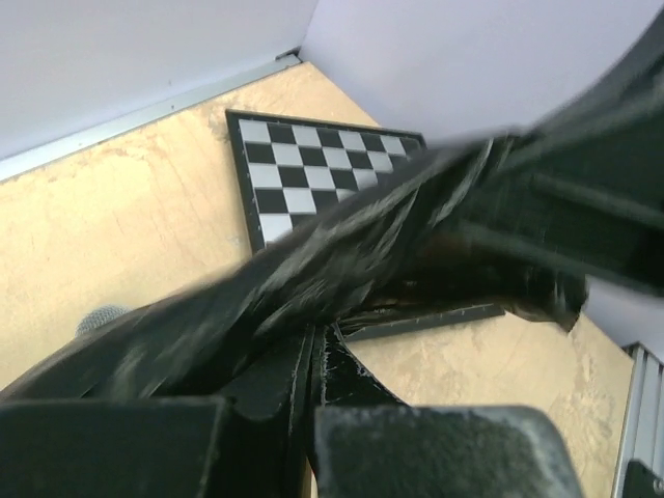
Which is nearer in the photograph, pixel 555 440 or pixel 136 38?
pixel 555 440

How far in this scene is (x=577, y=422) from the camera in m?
0.511

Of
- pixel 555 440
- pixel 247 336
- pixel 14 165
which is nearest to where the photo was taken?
pixel 555 440

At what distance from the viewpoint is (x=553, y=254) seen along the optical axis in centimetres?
13.3

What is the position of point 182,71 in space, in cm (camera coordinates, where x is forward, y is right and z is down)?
(51.6, -20.1, -23.3)

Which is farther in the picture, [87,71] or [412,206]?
[87,71]

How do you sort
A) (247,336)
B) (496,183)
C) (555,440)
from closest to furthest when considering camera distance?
(555,440), (247,336), (496,183)

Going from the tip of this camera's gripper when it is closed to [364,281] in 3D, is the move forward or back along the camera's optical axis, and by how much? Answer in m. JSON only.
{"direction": "back", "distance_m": 0.020}

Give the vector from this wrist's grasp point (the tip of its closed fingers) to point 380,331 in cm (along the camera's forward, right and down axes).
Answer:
(29.5, 5.4, 6.2)

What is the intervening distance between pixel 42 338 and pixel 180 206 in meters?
0.179

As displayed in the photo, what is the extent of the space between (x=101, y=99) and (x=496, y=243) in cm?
47.8

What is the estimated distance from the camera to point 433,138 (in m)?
0.647

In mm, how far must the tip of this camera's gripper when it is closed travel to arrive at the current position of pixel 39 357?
298

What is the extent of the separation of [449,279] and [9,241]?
395mm

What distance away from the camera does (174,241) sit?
0.419 metres

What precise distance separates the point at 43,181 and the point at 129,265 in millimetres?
123

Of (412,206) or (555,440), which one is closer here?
(555,440)

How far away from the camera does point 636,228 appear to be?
129 millimetres

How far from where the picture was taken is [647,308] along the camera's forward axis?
599 millimetres

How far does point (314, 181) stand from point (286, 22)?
0.288m

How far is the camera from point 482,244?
138 millimetres

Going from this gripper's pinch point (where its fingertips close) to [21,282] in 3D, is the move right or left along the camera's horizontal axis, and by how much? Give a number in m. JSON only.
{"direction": "left", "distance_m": 0.265}

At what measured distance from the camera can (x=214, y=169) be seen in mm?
483

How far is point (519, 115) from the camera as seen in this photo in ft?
1.826

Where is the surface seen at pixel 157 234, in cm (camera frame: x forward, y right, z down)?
(41.4, -18.7, -1.8)

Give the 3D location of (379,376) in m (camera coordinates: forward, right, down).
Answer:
(0.433, 0.044, 0.133)

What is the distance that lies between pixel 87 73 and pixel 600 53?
1.877 feet
